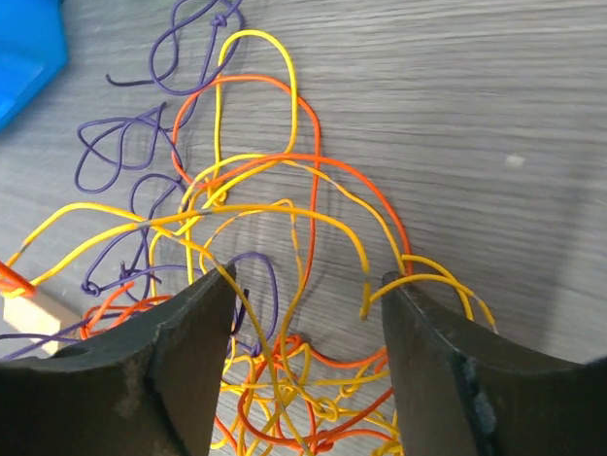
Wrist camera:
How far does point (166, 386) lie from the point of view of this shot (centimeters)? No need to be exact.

8

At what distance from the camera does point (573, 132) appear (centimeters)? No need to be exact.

12

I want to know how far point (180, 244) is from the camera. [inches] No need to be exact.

9

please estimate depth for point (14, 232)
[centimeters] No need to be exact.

32

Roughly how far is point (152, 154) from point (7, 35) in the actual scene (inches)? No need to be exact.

4

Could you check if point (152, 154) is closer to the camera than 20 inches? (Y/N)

Y.

